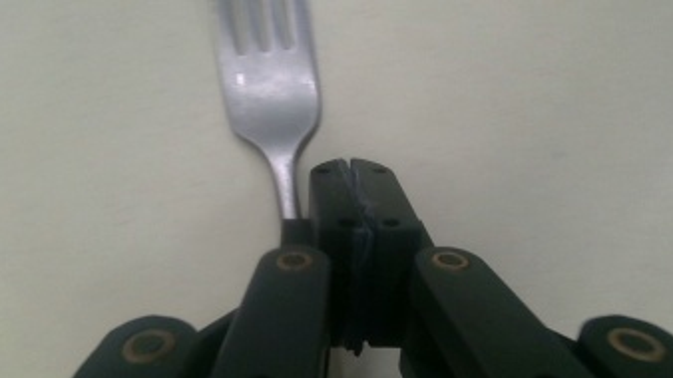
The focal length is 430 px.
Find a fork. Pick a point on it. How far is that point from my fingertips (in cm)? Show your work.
Where the fingertips would meet: at (337, 220), depth ~ 10.8 cm
Fork: at (269, 90), depth ~ 11.0 cm
Ahead = object depth - fingertip depth = 11.0 - 10.8 = 0.2 cm
Right of the fingertips ~ -1.7 cm
Down from the fingertips ~ -3.3 cm
Straight-line distance = sqrt(ahead**2 + right**2 + down**2) = sqrt(0.2**2 + (-1.7)**2 + (-3.3)**2) = 3.7 cm
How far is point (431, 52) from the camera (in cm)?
11.4
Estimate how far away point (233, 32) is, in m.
0.109
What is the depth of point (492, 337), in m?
0.063
